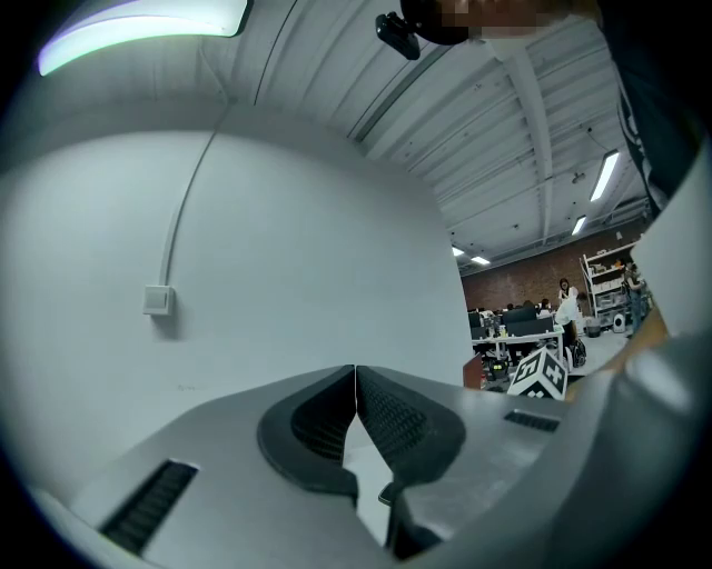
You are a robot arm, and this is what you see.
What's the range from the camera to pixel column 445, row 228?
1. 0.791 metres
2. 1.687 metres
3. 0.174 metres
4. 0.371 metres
2
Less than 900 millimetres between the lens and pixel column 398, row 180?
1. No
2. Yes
1
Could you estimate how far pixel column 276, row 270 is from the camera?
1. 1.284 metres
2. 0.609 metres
2
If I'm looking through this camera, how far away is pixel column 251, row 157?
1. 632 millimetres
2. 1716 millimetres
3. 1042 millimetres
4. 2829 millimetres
1
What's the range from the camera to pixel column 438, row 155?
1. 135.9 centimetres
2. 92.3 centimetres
1
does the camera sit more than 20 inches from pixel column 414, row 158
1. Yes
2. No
1
